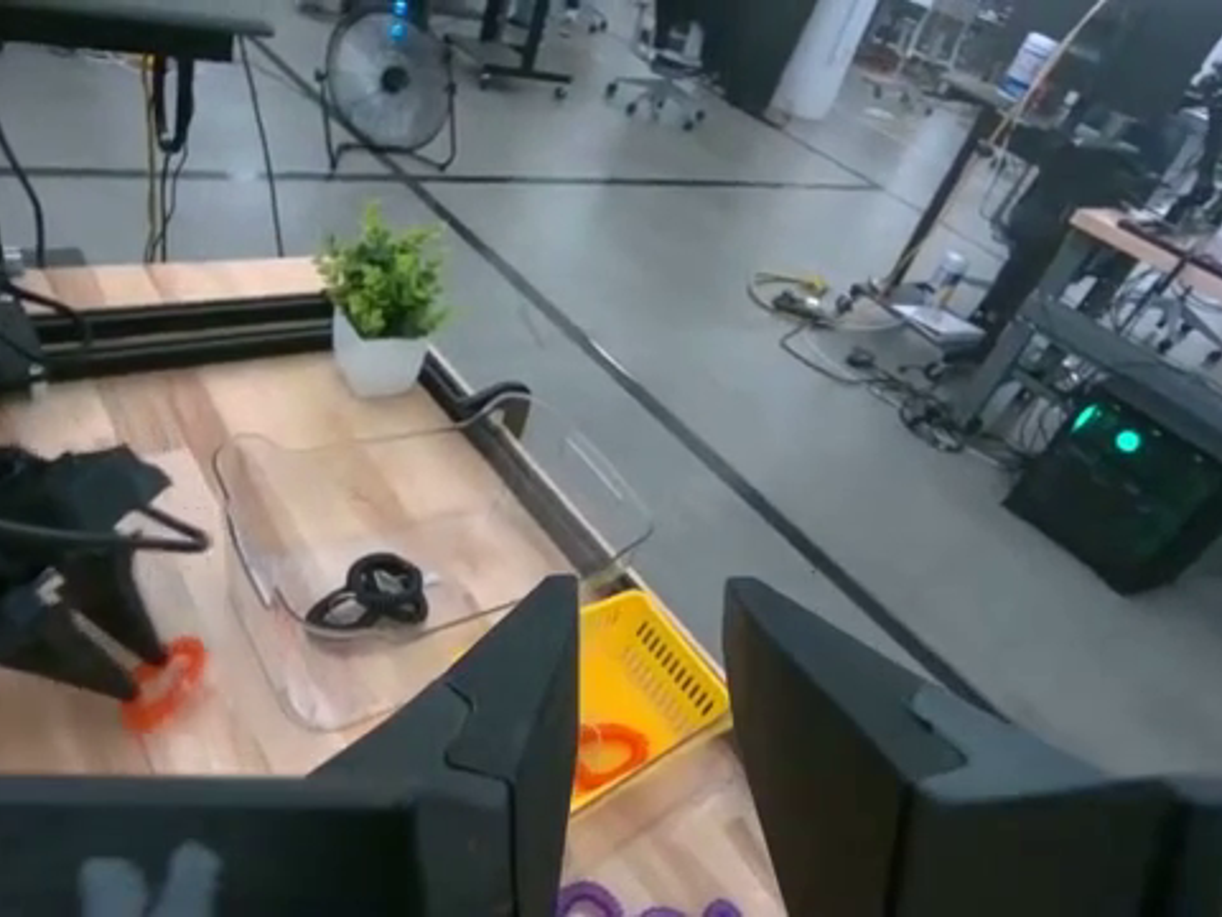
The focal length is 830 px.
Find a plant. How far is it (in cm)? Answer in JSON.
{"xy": [380, 268], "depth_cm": 67.1}
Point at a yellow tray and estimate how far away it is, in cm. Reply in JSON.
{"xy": [653, 686], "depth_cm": 56.5}
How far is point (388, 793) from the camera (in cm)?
3.5
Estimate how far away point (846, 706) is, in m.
0.069
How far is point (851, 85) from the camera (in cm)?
581.5
